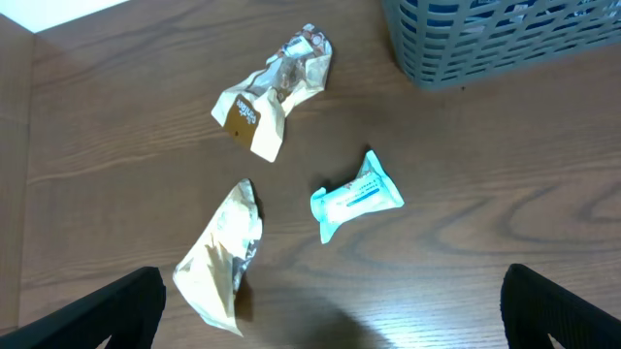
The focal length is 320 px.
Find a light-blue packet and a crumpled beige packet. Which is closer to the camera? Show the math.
Light-blue packet: pixel (354, 197), depth ~ 41.4 cm
Crumpled beige packet: pixel (274, 92), depth ~ 47.4 cm
Comparison: 41.4 < 47.4
Closer: light-blue packet
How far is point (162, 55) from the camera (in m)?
0.59
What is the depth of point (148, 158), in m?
0.55
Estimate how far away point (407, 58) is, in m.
0.39
